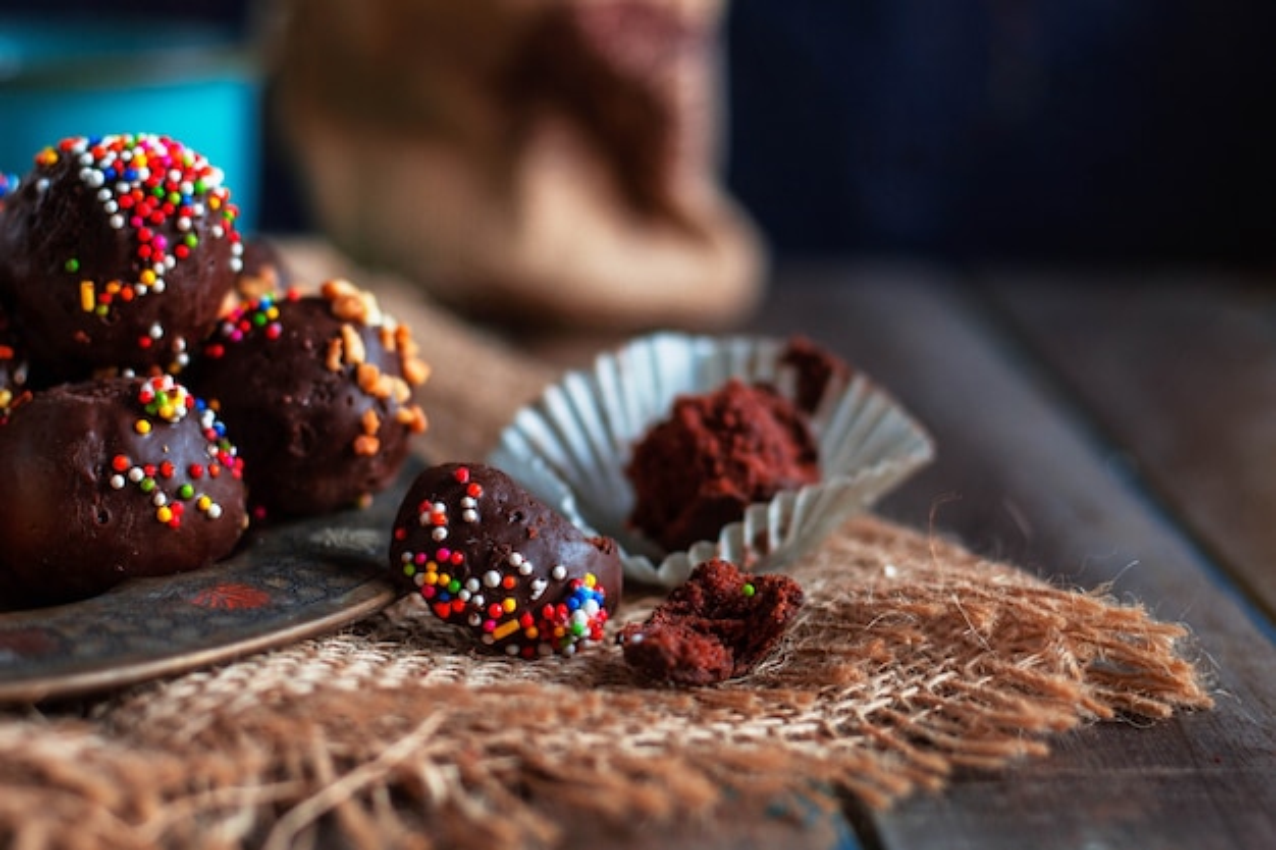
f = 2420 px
Prompt: Which object, the paper cupcake liner at (643, 398) or the brownie piece at (718, 461), has the longer longest side?
Response: The paper cupcake liner

Prompt: Estimate the chocolate truffle with sprinkles at (314, 396)'s real width, not how big it looks in the image. Measure in metres.
Response: Approx. 0.030 m

Prompt: If you measured from the camera, would the paper cupcake liner at (643, 398) or the chocolate piece on cloth at (712, 626) be closer?
Response: The chocolate piece on cloth

Prompt: Give an estimate of the overall length of the chocolate piece on cloth at (712, 626). Measure in metres.
Response: Approx. 0.024 m

